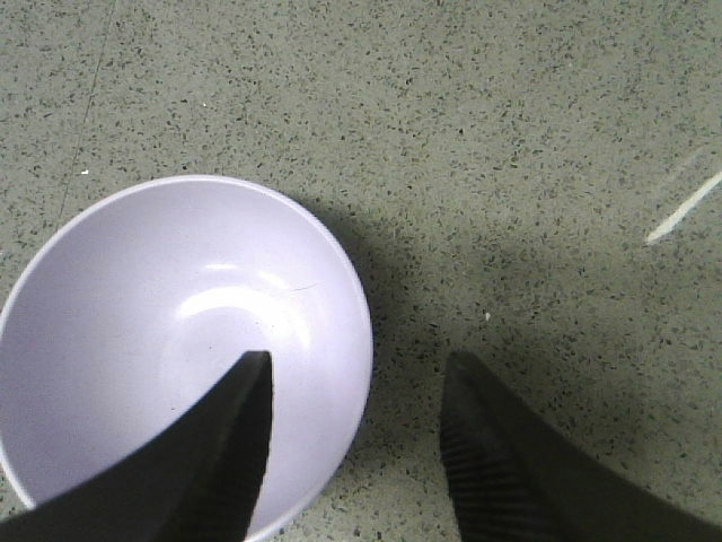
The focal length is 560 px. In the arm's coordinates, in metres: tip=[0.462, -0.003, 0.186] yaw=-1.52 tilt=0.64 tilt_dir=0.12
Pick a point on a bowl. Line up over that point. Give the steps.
Bowl: pixel (188, 271)
Where the gripper would land: (368, 399)
Offset right in the picture ≈ -0.079 m
Offset up in the picture ≈ 0.054 m
Picture right, in the arm's axes = (cos(yaw), sin(yaw)) = (cos(-1.52), sin(-1.52)) = (0.051, -0.999)
Picture up, in the arm's axes = (-sin(yaw), cos(yaw)) = (0.999, 0.051)
Move = offset right * picture right + offset up * picture up = -0.079 * (0.051, -0.999) + 0.054 * (0.999, 0.051) = (0.050, 0.082) m
New position = tip + move = (0.462, -0.003) + (0.050, 0.082) = (0.512, 0.079) m
Distance to move = sqrt(0.050^2 + 0.082^2) = 0.096 m
Already lined up (within 0.02 m)? 0.096 >= 0.02, so no
